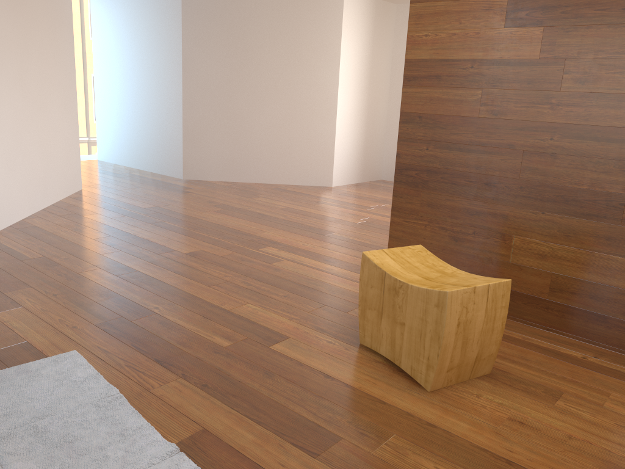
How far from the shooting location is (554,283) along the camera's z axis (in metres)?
2.68

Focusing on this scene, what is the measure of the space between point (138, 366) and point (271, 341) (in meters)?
0.59

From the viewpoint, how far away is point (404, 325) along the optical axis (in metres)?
2.19

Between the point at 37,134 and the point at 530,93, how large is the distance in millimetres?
3919

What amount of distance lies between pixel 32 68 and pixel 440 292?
4020 mm

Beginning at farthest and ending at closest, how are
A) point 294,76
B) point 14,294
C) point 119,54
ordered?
1. point 119,54
2. point 294,76
3. point 14,294

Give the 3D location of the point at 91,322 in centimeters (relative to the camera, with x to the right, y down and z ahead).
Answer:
(-105, 41, 256)

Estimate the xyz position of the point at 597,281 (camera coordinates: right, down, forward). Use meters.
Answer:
(1.34, 0.22, 2.55)

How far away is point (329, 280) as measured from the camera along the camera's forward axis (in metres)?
3.31

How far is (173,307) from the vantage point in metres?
2.78

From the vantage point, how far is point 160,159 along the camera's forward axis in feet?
22.7

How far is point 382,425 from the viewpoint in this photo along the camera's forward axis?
1.87 m

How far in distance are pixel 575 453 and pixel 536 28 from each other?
1865 mm

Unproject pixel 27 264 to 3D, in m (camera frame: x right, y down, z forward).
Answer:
(-1.74, 0.18, 3.31)

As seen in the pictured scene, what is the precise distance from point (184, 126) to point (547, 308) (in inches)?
195

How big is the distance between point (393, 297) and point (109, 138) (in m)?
6.48

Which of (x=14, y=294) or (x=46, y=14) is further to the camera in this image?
(x=46, y=14)

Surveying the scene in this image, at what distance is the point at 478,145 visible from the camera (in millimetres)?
2820

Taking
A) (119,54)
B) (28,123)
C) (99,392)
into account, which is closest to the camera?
(99,392)

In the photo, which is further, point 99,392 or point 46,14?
point 46,14

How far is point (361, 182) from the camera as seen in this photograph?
716 centimetres

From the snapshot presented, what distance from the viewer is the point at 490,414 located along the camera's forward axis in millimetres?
1975

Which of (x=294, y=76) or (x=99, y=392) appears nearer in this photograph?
(x=99, y=392)
